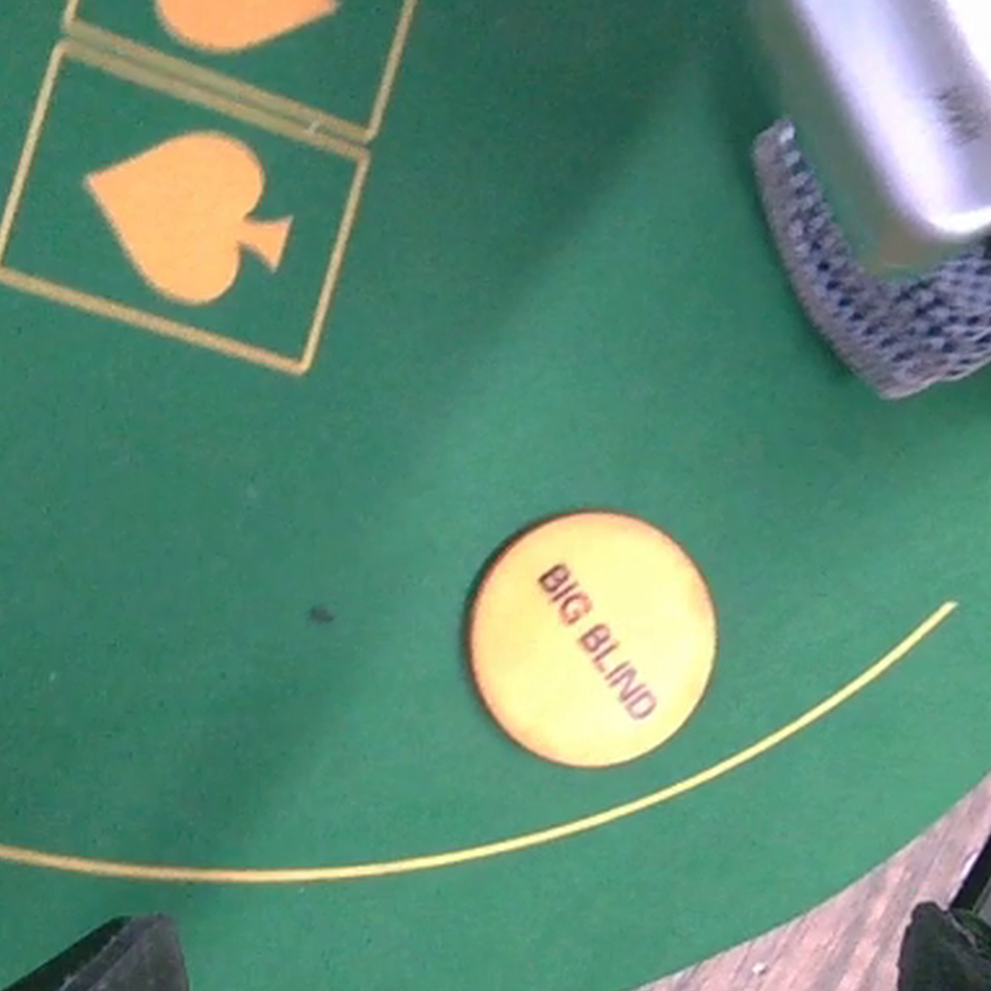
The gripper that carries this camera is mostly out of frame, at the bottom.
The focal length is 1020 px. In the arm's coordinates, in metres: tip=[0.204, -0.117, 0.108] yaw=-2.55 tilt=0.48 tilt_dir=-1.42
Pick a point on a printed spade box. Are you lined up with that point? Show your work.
Printed spade box: at (182, 214)
Where the gripper would land: (426, 789)
Gap right in the picture ≈ -0.043 m
Gap up in the picture ≈ 0.105 m
Picture right, in the arm's axes = (cos(yaw), sin(yaw)) = (cos(-2.55), sin(-2.55)) = (-0.830, -0.558)
Picture up, in the arm's axes = (-sin(yaw), cos(yaw)) = (0.558, -0.830)
Move = gap right · picture right + gap up · picture up = -0.043 · (-0.830, -0.558) + 0.105 · (0.558, -0.830) = (0.094, -0.063) m
Target = tip + move = (0.204, -0.117) + (0.094, -0.063) = (0.298, -0.180) m
Length of the move = √(0.094² + (-0.063)²) = 0.113 m
Lined up (within 0.02 m)? 0.113 ≥ 0.02, so no
